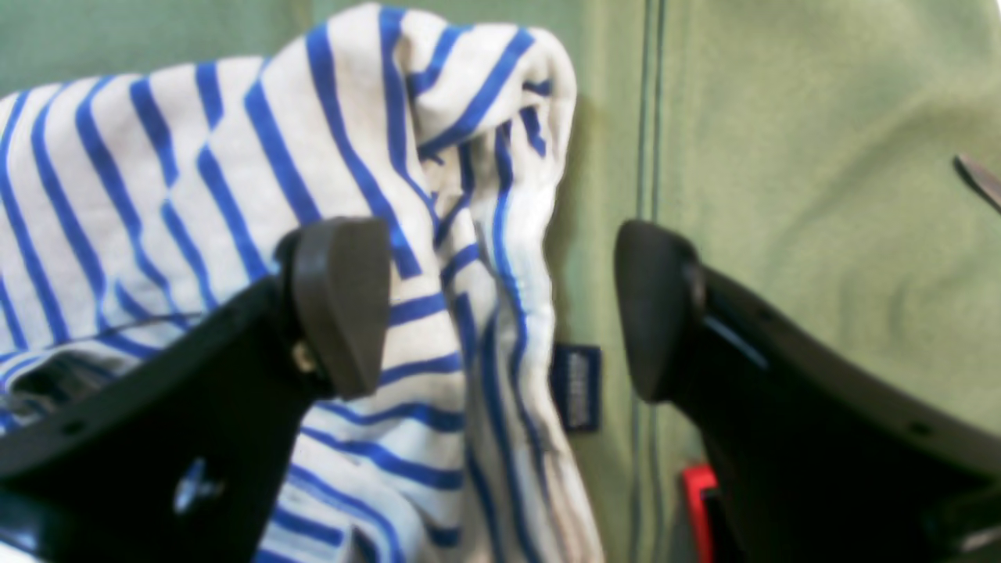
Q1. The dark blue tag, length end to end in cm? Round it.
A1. 3

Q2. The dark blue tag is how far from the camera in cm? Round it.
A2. 15

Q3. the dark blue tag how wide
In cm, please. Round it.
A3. 2

